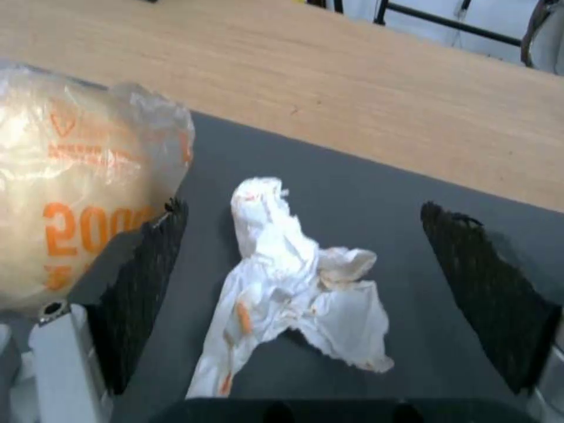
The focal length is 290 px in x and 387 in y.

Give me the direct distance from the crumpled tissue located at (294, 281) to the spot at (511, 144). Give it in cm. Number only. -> 27.4
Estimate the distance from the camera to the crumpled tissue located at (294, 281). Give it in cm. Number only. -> 11.8
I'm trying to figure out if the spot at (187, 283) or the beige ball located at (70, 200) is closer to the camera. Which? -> beige ball located at (70, 200)
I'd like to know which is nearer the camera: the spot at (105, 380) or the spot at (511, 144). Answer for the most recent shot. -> spot at (105, 380)
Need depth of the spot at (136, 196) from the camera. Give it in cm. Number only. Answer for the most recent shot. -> 12.2
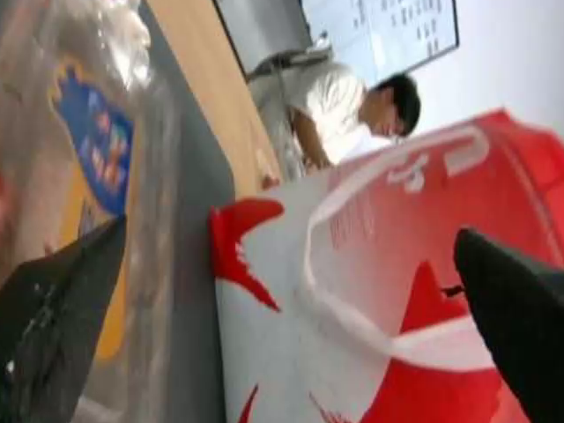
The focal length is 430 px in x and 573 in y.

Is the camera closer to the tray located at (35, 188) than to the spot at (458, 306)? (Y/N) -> Y
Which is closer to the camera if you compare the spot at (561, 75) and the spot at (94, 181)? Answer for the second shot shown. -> spot at (94, 181)
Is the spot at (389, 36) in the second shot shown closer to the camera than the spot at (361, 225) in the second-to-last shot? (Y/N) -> N
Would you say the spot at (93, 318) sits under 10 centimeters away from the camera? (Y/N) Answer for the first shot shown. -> Y
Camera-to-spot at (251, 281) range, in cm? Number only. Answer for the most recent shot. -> 37.6
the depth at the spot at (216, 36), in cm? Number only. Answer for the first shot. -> 27.8
